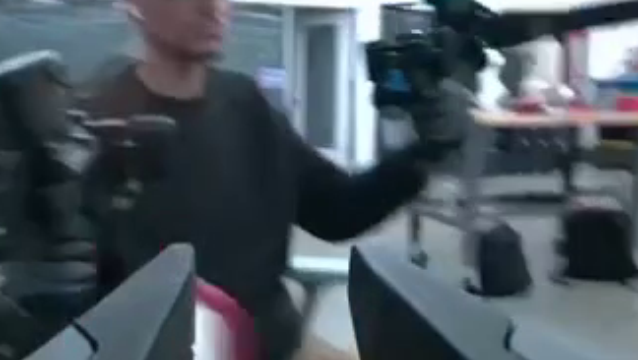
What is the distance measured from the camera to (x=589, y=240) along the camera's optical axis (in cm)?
399.6

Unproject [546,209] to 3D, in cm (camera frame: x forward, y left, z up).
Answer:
(430.7, -141.0, -18.2)

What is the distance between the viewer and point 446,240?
426.0cm

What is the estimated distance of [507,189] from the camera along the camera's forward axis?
4282 mm

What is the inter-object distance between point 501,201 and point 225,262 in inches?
143.05

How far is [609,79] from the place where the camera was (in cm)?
420.8

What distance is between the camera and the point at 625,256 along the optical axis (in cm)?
398.9

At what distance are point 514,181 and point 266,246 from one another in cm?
362.8

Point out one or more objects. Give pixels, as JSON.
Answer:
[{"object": "person", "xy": [223, 187]}]

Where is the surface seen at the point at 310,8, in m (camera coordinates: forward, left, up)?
(4.850, 0.081, 1.297)

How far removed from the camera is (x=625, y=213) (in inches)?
157.06

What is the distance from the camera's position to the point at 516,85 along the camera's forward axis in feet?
13.02

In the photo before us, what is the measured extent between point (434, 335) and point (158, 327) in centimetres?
3.2

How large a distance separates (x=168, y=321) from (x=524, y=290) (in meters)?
3.90

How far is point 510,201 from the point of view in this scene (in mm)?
4285
